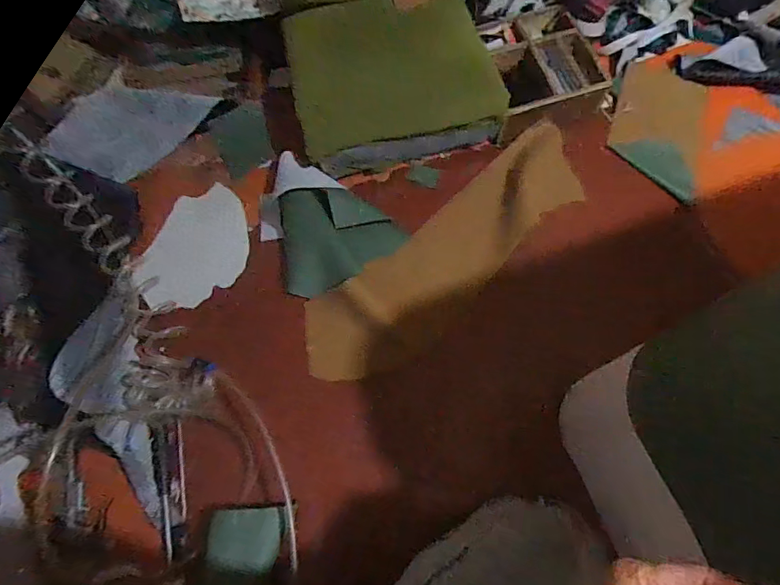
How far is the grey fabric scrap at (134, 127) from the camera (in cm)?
89.7
